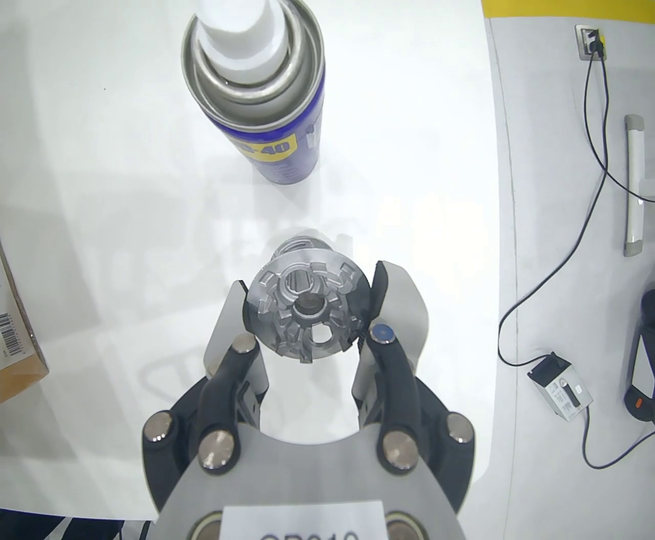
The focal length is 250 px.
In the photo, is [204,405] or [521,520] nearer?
[204,405]

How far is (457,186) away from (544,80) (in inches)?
39.36

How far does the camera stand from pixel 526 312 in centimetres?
83.2

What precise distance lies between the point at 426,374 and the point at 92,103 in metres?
0.316

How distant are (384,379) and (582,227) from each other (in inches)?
45.98

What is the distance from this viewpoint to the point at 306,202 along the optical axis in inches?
6.75

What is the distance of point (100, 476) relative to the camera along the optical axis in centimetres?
22.2

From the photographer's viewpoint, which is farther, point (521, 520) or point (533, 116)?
point (521, 520)

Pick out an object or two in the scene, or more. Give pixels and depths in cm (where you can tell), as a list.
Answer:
- small adapter [560, 390]: 82.8 cm
- grey toothed metal wheel [307, 318]: 10.3 cm
- blue spray can [266, 101]: 6.9 cm
- black cable [605, 167]

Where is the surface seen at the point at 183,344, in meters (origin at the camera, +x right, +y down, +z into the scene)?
(-0.107, 0.060, 0.193)

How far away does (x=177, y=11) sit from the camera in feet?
0.469

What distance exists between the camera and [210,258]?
17.9cm

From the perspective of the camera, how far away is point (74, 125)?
0.516 feet

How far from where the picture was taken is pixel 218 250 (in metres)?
0.178

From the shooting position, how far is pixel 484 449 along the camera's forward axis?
0.216 metres

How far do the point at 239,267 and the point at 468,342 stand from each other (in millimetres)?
189

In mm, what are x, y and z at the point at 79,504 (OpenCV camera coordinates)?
(-255, 251, 231)

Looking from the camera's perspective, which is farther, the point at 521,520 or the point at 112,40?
the point at 521,520
